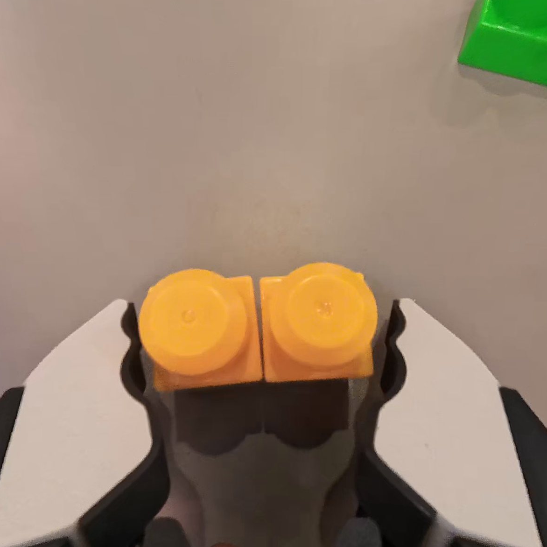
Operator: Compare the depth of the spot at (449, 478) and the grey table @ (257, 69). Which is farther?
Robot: grey table @ (257, 69)
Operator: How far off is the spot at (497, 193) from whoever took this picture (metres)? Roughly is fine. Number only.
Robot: 0.17
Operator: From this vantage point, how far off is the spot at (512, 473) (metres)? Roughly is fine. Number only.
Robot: 0.06
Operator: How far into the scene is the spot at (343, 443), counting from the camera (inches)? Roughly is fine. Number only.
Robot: 5
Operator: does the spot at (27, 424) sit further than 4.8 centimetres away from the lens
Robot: yes
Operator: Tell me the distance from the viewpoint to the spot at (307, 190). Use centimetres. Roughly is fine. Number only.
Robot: 17
